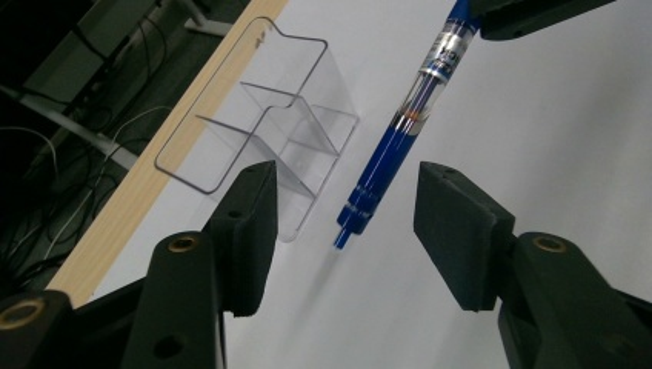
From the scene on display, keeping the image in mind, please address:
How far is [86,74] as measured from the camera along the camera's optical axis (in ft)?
4.48

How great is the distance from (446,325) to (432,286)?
0.02m

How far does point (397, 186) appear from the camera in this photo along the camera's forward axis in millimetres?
258

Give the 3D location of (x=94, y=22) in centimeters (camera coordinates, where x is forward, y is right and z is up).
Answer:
(132.5, -92.9, 65.2)

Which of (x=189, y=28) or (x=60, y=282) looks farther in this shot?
(x=189, y=28)

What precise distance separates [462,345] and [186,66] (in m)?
1.75

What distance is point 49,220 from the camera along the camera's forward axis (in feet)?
4.83

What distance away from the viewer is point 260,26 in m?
0.24

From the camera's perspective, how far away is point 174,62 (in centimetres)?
167.6

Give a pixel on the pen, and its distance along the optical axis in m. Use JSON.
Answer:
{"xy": [399, 131], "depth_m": 0.125}

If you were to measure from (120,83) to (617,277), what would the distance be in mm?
2107

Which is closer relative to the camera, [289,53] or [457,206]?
[457,206]

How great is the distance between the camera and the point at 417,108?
0.404ft

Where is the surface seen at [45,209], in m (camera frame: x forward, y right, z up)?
(1.516, -1.288, -0.115)

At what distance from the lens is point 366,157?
278mm

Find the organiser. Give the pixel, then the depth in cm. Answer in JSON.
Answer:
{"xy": [268, 122], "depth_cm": 20.0}

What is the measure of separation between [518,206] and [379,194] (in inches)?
5.60

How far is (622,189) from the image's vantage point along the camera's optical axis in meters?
0.20
